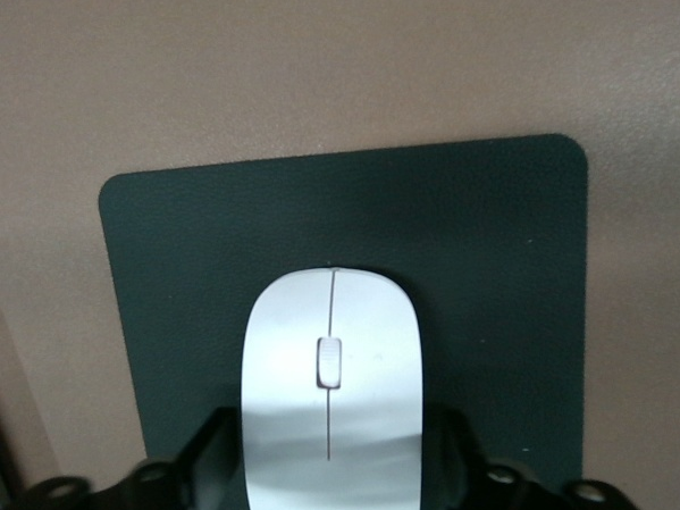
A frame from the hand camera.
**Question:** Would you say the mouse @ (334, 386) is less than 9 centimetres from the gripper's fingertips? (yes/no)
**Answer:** Yes.

